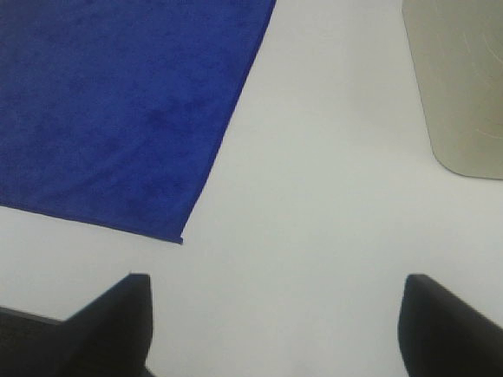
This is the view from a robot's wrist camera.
Moving straight along its axis, the tool tip reaches the level of the beige bin at pixel (486,125) after 23.7 centimetres.
The arm's lateral step to align the jaws with the beige bin at pixel (486,125) is 17.0 centimetres right.
